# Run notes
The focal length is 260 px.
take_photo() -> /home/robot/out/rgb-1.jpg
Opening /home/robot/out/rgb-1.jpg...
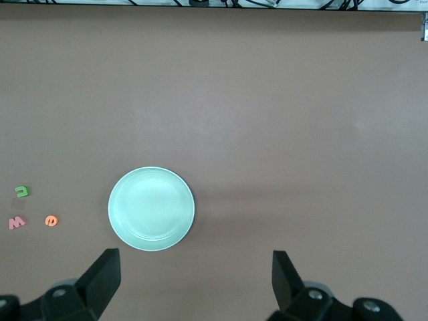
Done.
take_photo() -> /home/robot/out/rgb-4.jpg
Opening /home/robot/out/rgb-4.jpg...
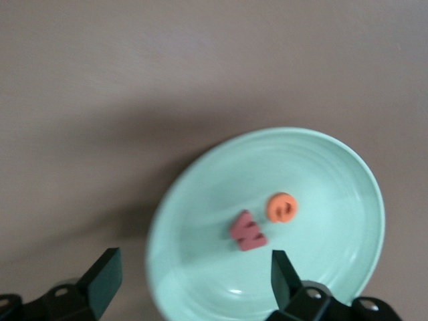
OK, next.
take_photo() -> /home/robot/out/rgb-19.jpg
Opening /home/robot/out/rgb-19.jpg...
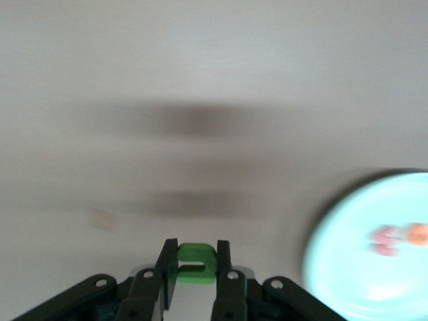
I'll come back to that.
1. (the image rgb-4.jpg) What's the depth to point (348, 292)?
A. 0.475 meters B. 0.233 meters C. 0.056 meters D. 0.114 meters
B
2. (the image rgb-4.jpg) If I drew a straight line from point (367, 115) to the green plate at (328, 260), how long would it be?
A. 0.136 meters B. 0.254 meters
A
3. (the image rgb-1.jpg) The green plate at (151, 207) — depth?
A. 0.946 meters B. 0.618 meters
B
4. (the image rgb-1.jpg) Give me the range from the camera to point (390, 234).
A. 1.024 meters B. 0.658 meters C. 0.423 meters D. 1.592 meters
B
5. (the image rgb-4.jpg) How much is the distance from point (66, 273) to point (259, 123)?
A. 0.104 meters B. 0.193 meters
B
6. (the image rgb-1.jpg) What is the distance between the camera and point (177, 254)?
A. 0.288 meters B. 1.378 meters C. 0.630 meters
C
